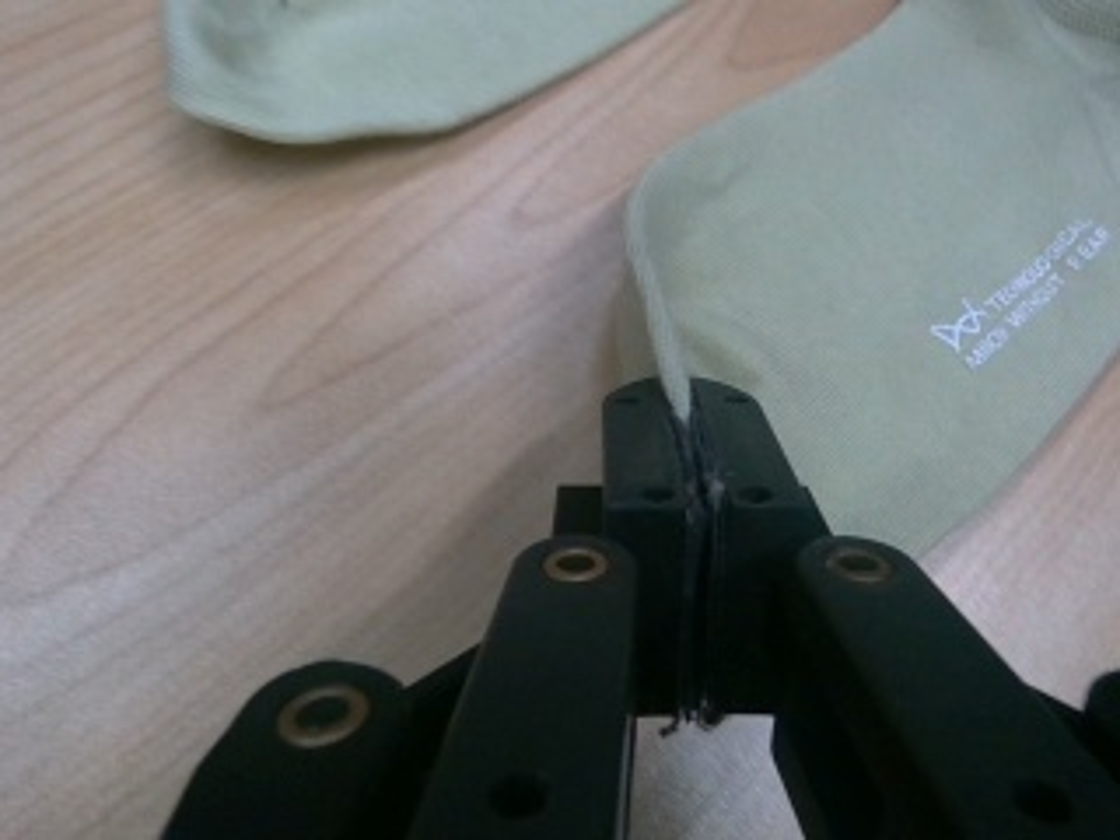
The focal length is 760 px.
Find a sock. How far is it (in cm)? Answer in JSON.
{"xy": [908, 236], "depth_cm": 13.1}
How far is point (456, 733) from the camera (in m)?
0.053
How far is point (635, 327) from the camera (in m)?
0.108
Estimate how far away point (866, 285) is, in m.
0.123
